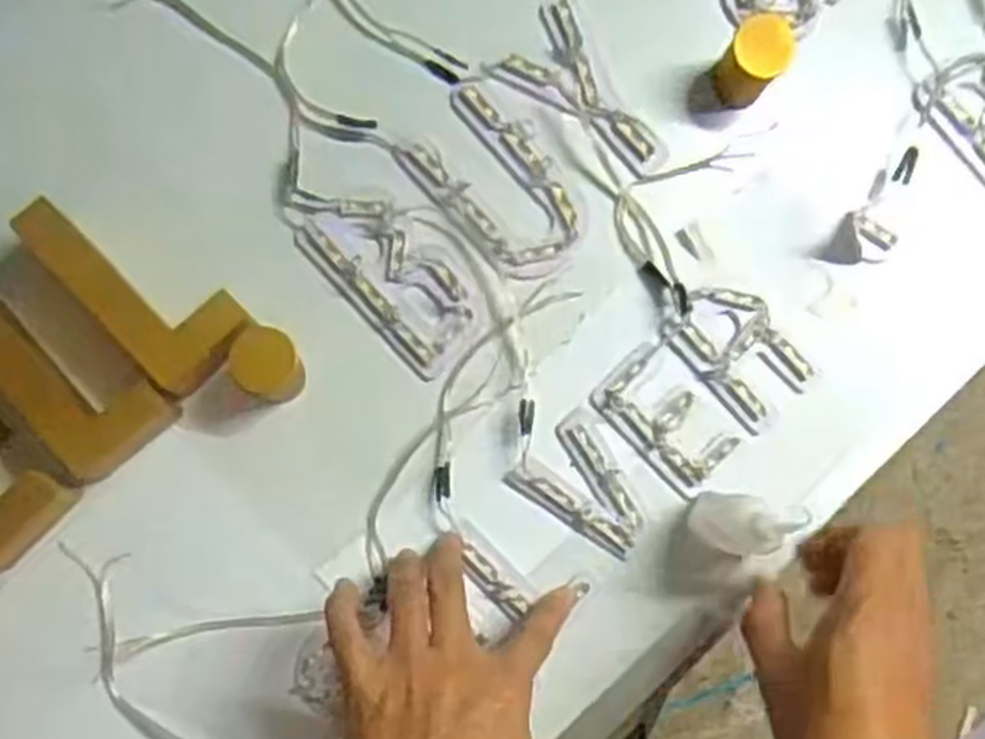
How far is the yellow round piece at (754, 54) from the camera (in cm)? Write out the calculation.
Edges: (781, 12), (725, 108)
Real size ~ 6.0 cm
Apparent size = sqrt((781 - 725)**2 + (108 - 12)**2) = 111 px
Focal length ~ 980 px
Depth = focal length * real size / apparent size = 980 * 6.0 / 111 = 53.0 cm
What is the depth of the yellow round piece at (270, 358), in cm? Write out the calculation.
Edges: (265, 325), (265, 403)
Real size ~ 4.1 cm
Apparent size = 403 - 325 = 78 px
Depth = focal length * real size / apparent size = 980 * 4.1 / 78 = 51.5 cm
